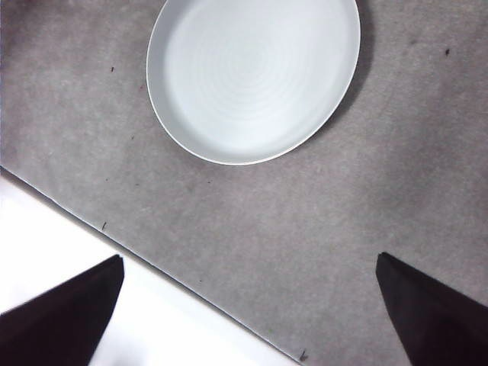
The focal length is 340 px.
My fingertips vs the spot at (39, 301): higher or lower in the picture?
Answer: higher
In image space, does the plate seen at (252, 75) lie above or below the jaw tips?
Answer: above
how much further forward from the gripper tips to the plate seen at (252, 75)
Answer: 7.9 in
